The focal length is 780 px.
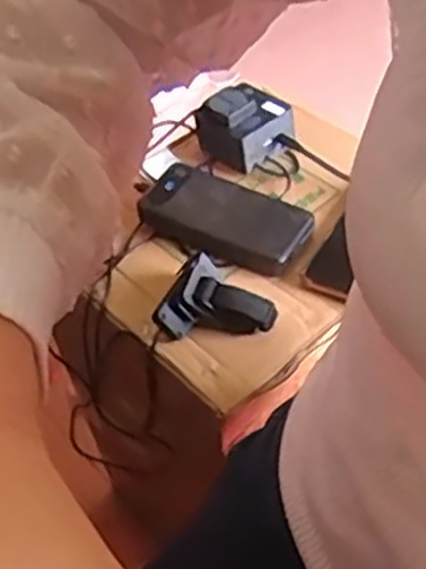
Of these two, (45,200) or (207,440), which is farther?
(207,440)

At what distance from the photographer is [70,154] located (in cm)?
27.4

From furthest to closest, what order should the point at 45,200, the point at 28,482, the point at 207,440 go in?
the point at 207,440
the point at 45,200
the point at 28,482

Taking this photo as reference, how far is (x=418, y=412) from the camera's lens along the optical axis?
1.040 feet

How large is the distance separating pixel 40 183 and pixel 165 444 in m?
0.558

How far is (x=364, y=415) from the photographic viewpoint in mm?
352

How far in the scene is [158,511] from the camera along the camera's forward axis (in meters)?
0.769

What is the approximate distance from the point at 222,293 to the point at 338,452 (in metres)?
0.292

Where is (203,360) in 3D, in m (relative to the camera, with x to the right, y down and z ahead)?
(-0.008, 0.063, 0.637)

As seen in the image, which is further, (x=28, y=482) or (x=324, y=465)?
(x=324, y=465)

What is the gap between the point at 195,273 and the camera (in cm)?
65.2

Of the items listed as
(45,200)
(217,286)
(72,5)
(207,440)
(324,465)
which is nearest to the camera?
(45,200)

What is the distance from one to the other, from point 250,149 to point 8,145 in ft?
1.746

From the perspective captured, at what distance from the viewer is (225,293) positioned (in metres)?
0.644

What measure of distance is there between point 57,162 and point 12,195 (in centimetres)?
2.1

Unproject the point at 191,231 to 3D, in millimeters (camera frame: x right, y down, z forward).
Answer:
(-19, -47, 697)

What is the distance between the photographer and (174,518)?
0.768 metres

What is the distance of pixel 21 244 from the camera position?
25.5cm

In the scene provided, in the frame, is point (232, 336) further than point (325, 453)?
Yes

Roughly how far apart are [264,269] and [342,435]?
1.105 ft

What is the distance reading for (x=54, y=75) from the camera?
0.951 feet

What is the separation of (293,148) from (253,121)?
61 mm

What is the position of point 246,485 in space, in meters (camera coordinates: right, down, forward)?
(0.021, 0.127, 0.482)
